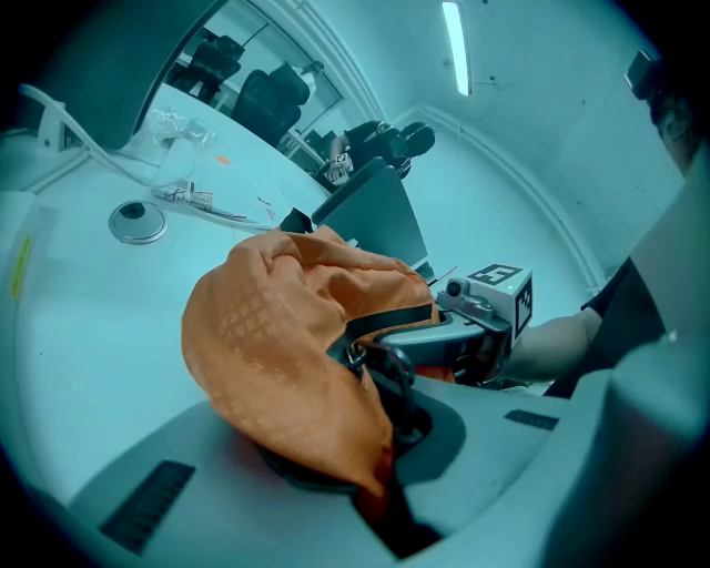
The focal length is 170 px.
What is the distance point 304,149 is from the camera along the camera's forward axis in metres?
2.14

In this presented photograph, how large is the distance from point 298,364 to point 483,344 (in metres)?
0.17

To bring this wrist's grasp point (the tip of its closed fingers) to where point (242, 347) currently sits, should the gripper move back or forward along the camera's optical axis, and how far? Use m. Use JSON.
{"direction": "back", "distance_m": 0.040}

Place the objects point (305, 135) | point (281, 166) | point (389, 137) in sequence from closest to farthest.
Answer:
1. point (281, 166)
2. point (389, 137)
3. point (305, 135)

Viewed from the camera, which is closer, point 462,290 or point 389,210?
point 462,290

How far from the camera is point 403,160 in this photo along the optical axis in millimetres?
897

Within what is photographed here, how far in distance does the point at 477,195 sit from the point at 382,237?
2316 millimetres

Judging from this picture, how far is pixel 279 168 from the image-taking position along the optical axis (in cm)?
50.0

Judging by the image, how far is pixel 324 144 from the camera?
7.773ft

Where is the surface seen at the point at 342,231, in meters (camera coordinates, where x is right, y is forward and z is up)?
(-0.034, 0.448, 0.144)

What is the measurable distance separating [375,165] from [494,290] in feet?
1.13

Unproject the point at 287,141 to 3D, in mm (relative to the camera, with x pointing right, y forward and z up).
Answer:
(-1108, 2183, 2370)

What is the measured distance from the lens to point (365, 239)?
1.728 ft

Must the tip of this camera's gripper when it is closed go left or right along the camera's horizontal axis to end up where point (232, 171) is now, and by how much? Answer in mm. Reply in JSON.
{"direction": "left", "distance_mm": 253}

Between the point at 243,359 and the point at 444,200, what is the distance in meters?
2.67

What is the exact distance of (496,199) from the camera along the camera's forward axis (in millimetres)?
1749

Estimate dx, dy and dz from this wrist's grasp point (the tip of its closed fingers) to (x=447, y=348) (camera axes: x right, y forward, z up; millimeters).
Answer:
(69, 13, 0)

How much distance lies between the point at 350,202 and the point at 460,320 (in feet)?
1.10

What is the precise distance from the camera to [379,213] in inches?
17.47

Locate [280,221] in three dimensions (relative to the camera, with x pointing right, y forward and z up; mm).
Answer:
(-147, 305, 124)

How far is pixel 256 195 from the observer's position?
0.28m

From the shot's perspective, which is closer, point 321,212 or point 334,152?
point 321,212

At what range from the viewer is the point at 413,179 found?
2.23 m

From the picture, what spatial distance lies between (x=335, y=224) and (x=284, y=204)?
0.13 meters

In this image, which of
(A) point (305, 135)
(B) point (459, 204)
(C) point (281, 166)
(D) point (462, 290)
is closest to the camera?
(D) point (462, 290)

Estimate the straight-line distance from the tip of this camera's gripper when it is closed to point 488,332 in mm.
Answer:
119

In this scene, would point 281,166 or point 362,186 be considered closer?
point 362,186
